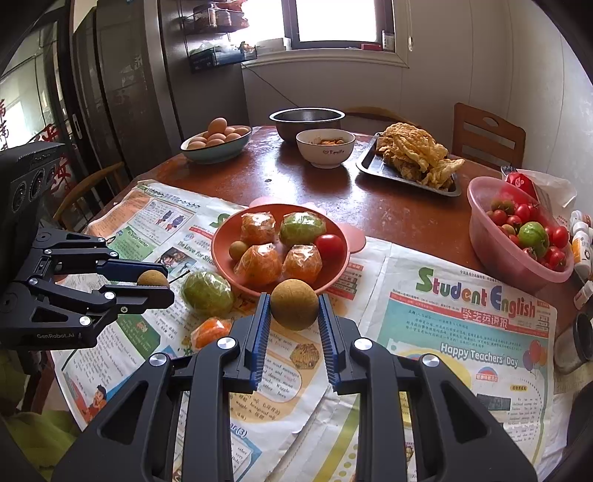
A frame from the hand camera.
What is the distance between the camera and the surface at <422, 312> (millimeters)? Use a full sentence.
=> Relative to the camera, the surface at <422, 312> sits at a depth of 193 millimeters.
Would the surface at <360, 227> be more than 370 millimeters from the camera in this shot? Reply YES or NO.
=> NO.
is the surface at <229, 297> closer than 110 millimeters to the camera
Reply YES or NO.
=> NO.
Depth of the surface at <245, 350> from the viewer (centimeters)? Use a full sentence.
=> The surface at <245, 350> lies at roughly 8 centimeters from the camera.
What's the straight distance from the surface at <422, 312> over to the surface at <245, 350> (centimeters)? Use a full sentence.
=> Measured in 3D, the distance from the surface at <422, 312> to the surface at <245, 350> is 19 centimeters.
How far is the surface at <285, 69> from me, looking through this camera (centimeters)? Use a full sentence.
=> Looking through the camera, the surface at <285, 69> is about 97 centimeters away.
